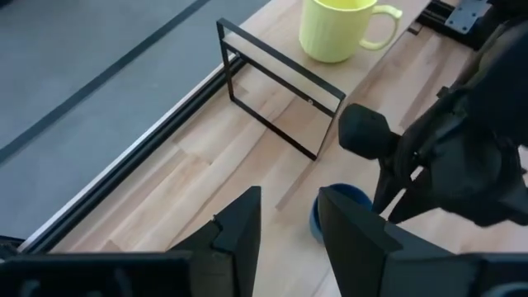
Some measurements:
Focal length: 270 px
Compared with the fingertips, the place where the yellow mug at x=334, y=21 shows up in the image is higher.
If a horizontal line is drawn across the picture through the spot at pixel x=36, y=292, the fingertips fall above it.
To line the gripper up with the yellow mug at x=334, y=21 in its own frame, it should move 6.6 cm to the right and 9.1 cm up.
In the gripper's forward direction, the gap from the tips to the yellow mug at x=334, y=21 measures 23.5 cm.
